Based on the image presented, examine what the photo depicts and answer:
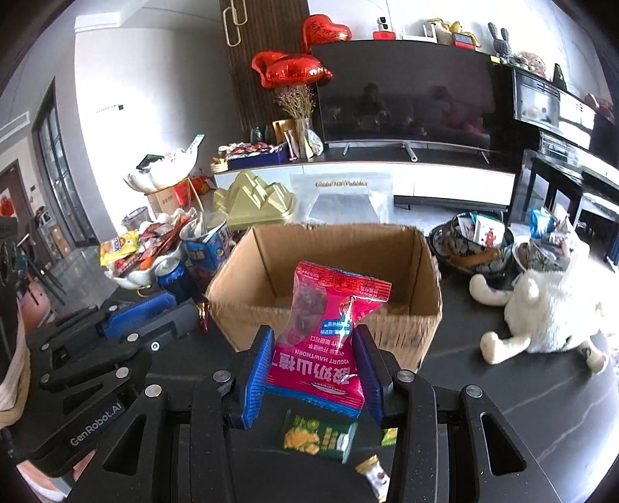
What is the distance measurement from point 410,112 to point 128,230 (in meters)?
2.454

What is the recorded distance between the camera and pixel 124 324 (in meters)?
0.114

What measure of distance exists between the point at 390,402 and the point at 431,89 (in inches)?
64.97

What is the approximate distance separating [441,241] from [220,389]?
1.707 feet

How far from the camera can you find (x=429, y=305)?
0.700ft

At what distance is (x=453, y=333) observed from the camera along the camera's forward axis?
305 millimetres

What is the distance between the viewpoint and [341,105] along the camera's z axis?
132.0cm

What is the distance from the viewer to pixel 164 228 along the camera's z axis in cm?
51.4

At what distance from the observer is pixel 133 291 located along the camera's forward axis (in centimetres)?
50.4

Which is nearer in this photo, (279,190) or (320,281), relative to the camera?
(320,281)

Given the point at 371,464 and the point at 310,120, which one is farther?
the point at 310,120

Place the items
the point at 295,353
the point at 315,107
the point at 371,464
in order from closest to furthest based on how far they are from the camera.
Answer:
the point at 295,353 < the point at 371,464 < the point at 315,107

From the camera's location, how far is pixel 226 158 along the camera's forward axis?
4.754ft

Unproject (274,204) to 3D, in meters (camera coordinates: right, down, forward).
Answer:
(-0.070, -0.095, 0.476)

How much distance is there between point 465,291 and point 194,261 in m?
0.505

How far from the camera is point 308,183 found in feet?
1.500

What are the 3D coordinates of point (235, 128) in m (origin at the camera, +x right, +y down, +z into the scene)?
(-1.160, -1.948, 3.268)

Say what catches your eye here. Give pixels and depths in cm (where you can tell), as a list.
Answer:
- red snack bag [325,341]: 10.0 cm
- green snack packet [317,436]: 21.3 cm
- white plush toy [542,314]
- small white-and-gold wrapped sweet [373,474]
